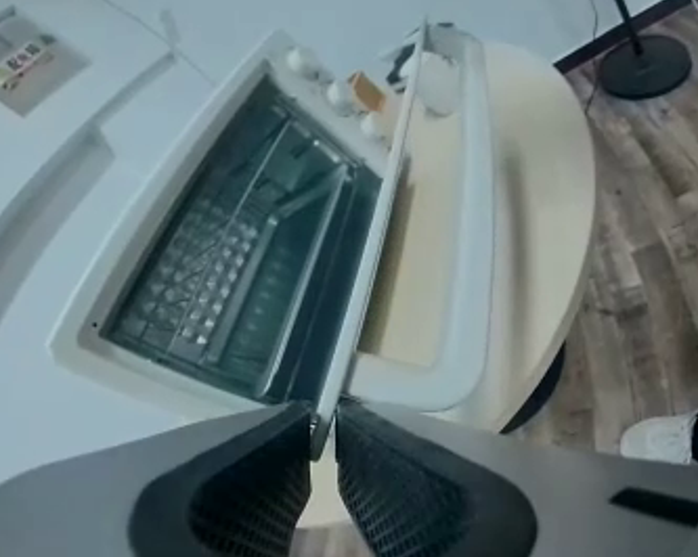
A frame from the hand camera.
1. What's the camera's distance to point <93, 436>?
874 mm
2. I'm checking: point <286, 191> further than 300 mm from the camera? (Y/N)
Y
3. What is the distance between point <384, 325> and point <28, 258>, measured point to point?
1287 mm
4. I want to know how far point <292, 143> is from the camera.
396 mm
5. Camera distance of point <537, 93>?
332 mm
